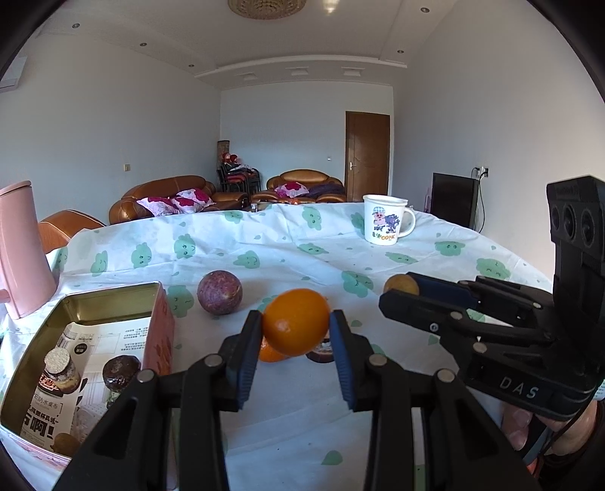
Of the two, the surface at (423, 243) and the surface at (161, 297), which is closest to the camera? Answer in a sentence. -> The surface at (161, 297) is closer to the camera.
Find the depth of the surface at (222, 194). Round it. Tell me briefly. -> 356 centimeters from the camera.
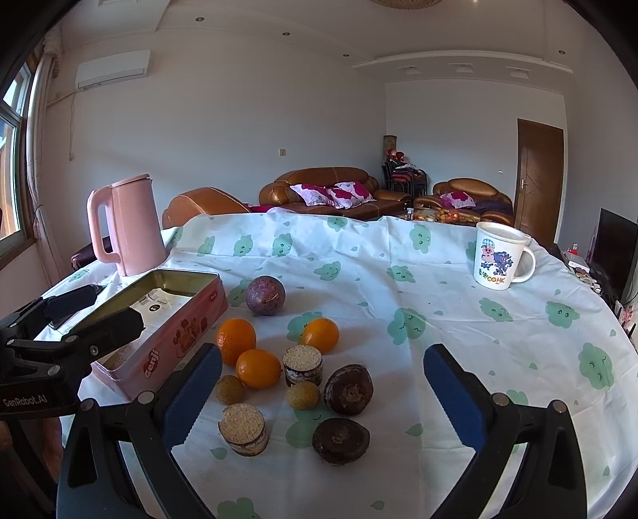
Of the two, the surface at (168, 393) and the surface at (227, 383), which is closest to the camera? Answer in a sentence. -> The surface at (168, 393) is closer to the camera.
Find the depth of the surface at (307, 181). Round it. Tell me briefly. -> 292 centimeters from the camera.
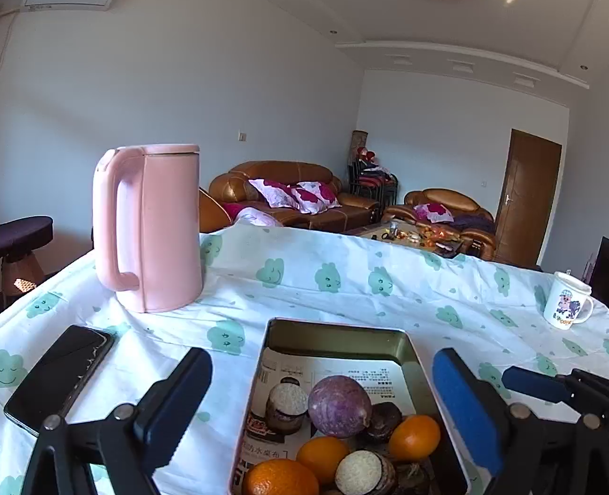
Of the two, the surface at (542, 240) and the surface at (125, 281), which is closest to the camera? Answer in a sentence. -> The surface at (125, 281) is closer to the camera.
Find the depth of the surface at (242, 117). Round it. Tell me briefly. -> 280 centimeters from the camera.
